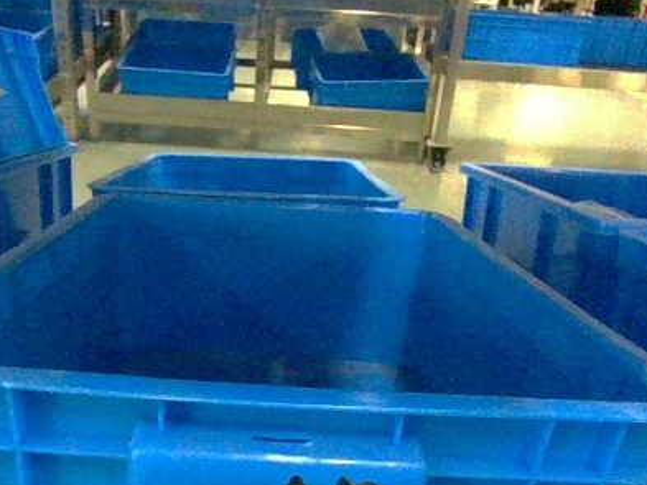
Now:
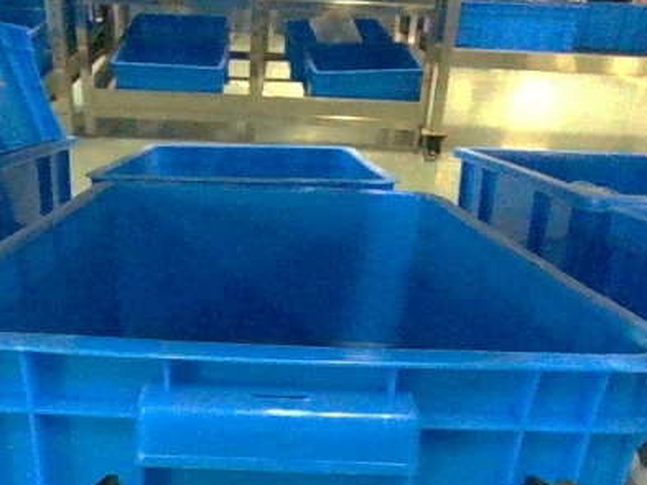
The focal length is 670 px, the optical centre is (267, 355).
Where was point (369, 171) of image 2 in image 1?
[374, 187]
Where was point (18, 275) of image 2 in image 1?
[12, 295]
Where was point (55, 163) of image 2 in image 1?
[56, 171]
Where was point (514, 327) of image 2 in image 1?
[522, 359]
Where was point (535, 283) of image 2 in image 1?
[545, 315]
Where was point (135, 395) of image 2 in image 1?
[128, 435]
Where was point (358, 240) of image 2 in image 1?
[362, 259]
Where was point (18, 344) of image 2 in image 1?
[6, 380]
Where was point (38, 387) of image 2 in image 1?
[26, 424]
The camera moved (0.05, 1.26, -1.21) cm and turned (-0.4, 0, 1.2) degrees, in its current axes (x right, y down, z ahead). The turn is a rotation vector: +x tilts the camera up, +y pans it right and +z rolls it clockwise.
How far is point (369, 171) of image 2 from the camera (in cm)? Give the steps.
In image 1: (374, 187)
Lens distortion: small
Without the rotation = (374, 187) rotated by (0.4, 0, -1.2) degrees = (371, 180)
Disparity in y = 180 − 171 = 9 px, too small to triangulate
Estimated depth ≈ 80.8 cm
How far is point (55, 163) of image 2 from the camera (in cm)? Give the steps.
In image 1: (56, 171)
Lens distortion: small
Without the rotation = (56, 171) rotated by (0.4, 0, -1.2) degrees = (52, 170)
Disparity in y = 170 − 163 = 7 px, too small to triangulate
Estimated depth ≈ 94.8 cm
